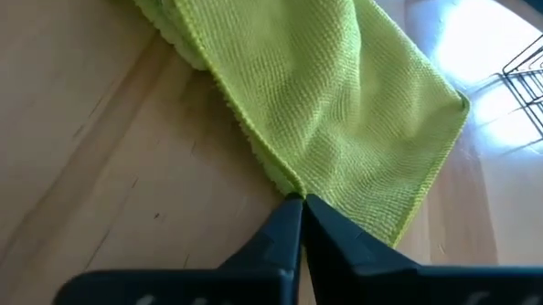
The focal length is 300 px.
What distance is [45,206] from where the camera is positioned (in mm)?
73

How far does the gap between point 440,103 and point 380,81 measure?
0.122 ft

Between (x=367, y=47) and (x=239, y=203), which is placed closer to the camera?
(x=239, y=203)

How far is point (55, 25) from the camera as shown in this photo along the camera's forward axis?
0.094m

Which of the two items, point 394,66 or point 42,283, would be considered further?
point 394,66

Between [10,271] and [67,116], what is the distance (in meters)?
0.040

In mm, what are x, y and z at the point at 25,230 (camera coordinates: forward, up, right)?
(70, -19, -59)

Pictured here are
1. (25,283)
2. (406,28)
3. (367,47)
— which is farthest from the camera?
(406,28)

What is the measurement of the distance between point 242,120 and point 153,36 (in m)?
0.042

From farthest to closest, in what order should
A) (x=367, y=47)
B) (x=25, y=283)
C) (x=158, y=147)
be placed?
(x=367, y=47) → (x=158, y=147) → (x=25, y=283)

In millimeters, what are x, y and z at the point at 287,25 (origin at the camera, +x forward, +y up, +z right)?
(116, 50, 6)

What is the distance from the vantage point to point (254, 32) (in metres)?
0.112

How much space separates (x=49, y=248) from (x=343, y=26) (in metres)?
0.117

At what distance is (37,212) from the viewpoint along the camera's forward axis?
0.072m

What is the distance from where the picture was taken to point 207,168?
0.090m

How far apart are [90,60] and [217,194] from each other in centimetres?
5.6

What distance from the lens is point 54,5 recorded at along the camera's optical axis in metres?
0.096

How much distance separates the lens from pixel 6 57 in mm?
84

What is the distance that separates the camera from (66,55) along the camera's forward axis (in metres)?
0.088

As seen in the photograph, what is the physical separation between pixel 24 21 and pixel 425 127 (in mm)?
159

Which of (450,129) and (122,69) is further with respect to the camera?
(450,129)

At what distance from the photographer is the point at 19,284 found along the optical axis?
66 millimetres

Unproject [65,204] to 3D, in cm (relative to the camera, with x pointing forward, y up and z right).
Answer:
(7.2, -1.3, -5.1)
